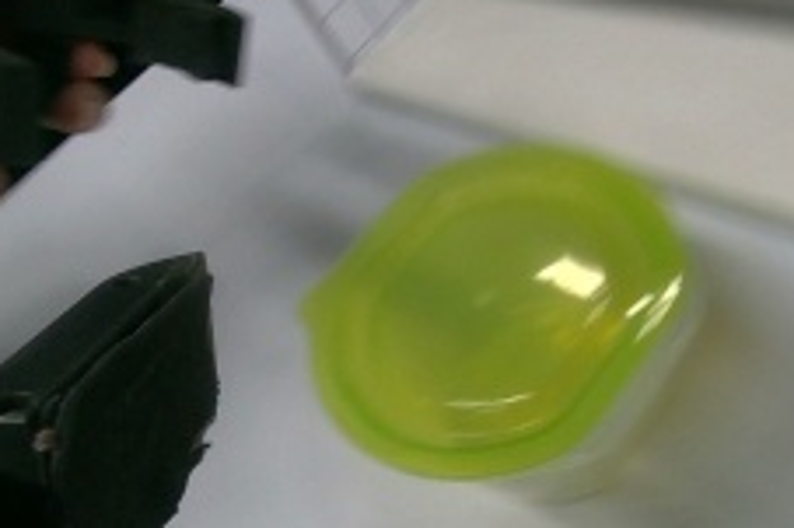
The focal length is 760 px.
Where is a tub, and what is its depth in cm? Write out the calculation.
Location: (505, 302)
Edges: (415, 475), (583, 156)
Apparent size = √((583 − 415)² + (475 − 156)²) = 361 px
Physical size ≈ 9.8 cm
Depth = focal length × physical size / apparent size = 760 × 9.8 / 361 = 20.6 cm
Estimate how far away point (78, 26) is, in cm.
23.8
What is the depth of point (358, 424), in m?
0.196
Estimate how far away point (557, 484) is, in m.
0.228
